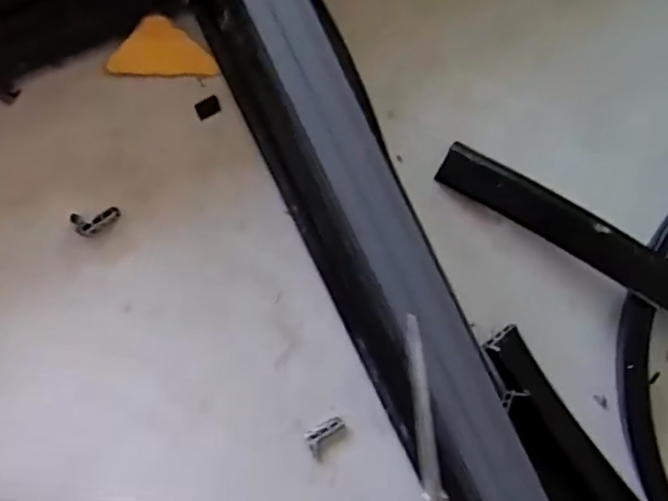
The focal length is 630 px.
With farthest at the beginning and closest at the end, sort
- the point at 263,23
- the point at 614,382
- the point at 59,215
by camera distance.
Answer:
1. the point at 614,382
2. the point at 59,215
3. the point at 263,23

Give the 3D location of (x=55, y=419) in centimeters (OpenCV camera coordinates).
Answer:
(-18.1, 10.9, 40.3)

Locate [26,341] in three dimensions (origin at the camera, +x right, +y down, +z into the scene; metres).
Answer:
(-0.200, 0.059, 0.404)

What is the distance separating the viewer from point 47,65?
421 millimetres

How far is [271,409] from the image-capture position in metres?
0.436

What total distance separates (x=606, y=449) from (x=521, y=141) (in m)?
0.238

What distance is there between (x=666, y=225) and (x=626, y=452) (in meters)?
0.166

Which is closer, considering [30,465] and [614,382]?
[30,465]

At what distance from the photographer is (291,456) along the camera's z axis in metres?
0.434

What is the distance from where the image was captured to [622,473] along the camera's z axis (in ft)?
1.512

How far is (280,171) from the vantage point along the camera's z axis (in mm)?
432

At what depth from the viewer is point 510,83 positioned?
0.482 meters

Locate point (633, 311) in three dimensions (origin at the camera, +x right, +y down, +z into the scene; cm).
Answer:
(21.5, 4.3, 45.6)

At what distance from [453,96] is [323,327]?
7.75 inches

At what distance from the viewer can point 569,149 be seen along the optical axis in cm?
48.6

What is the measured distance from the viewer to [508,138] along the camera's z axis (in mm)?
486

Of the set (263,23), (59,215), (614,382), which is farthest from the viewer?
(614,382)

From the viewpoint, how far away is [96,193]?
41.7cm

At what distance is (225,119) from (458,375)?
23.1 cm

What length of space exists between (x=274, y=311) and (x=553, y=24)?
299 millimetres

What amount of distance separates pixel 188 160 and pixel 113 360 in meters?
0.144
